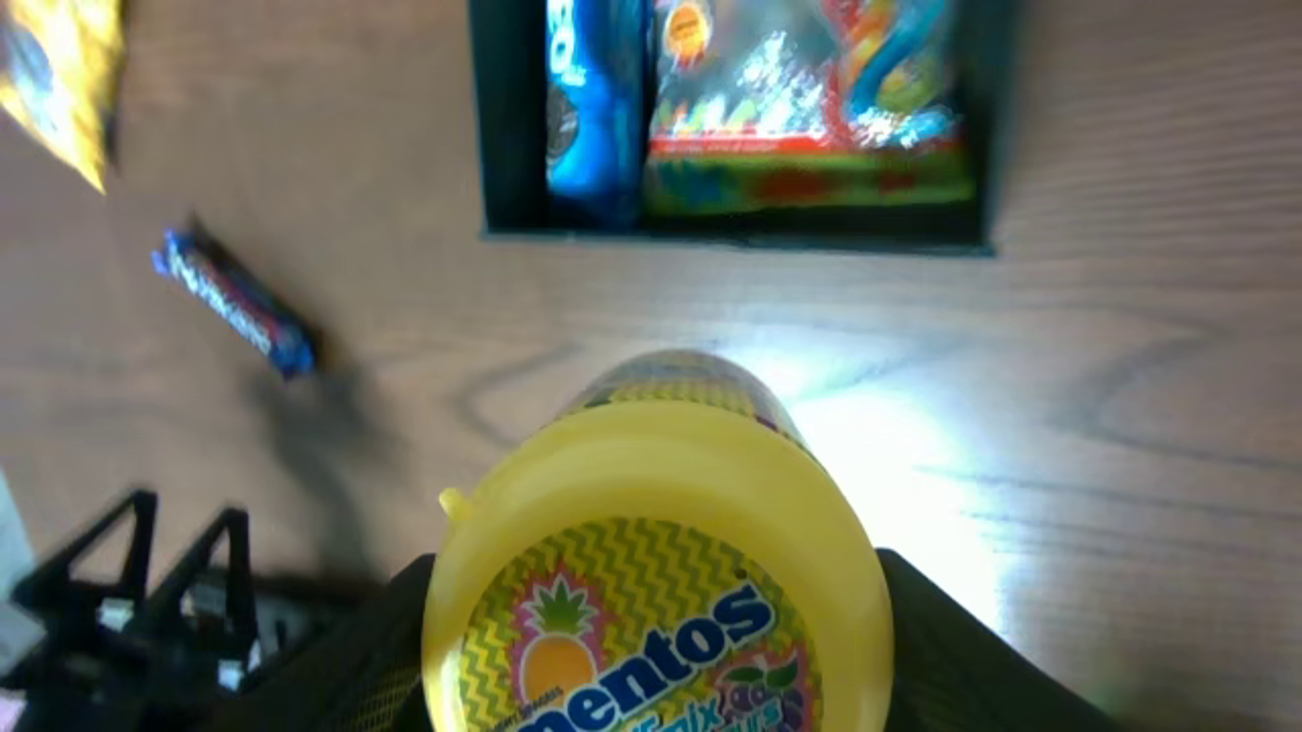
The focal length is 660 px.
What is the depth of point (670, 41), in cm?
28.1
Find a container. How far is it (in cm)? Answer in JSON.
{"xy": [658, 600], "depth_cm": 6.6}
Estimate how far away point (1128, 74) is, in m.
0.236
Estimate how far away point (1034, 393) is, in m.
0.278
